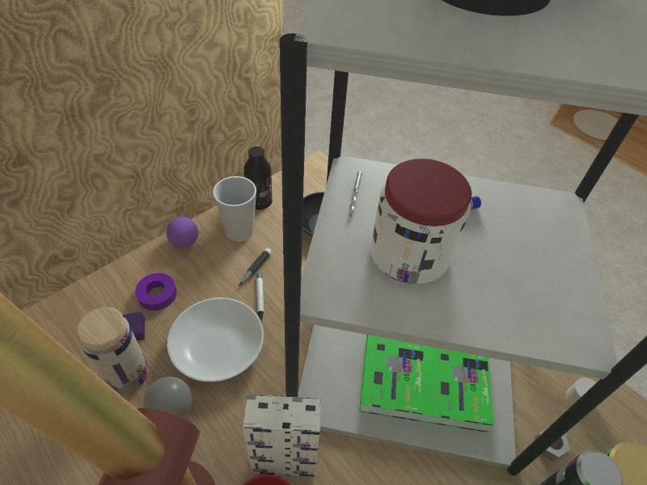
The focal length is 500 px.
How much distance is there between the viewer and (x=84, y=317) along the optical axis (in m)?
0.674

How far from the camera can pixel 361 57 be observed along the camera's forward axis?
28.9cm

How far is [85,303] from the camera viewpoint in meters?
0.858

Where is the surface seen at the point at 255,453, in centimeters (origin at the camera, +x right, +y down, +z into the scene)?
(-8.4, 26.4, 63.1)

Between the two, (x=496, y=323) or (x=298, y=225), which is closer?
(x=298, y=225)

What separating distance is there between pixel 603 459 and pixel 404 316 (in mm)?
322

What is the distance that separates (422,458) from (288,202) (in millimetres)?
510

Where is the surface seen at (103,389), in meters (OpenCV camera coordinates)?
(-0.188, 0.125, 0.429)

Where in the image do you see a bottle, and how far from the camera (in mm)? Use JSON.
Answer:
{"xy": [260, 176], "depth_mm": 952}

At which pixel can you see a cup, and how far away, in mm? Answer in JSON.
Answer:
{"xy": [236, 214], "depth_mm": 893}

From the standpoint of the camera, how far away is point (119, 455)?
0.449 m

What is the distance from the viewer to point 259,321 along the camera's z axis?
817mm

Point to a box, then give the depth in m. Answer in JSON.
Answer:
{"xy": [282, 434], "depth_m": 0.575}

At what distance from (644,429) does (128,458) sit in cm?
73.6

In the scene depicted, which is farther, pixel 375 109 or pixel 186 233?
pixel 375 109

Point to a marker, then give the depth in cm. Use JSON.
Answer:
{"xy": [256, 264], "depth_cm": 91.2}

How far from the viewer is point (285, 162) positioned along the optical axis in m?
0.351

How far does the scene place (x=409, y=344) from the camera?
0.791 metres

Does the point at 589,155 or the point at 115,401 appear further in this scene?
the point at 589,155

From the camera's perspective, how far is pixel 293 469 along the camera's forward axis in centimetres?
67.4

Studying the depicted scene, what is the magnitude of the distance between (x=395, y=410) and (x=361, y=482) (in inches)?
4.23
